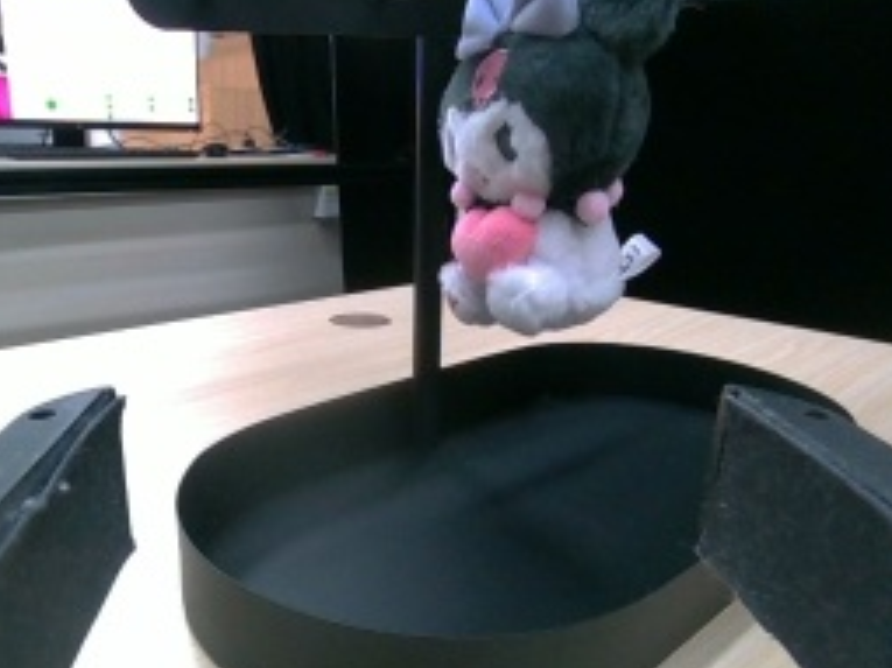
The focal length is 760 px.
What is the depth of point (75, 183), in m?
1.36
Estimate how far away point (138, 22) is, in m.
1.67
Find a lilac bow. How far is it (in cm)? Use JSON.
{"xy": [526, 5], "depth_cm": 22.6}
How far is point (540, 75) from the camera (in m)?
0.22
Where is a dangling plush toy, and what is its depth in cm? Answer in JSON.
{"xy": [568, 22], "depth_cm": 22.4}
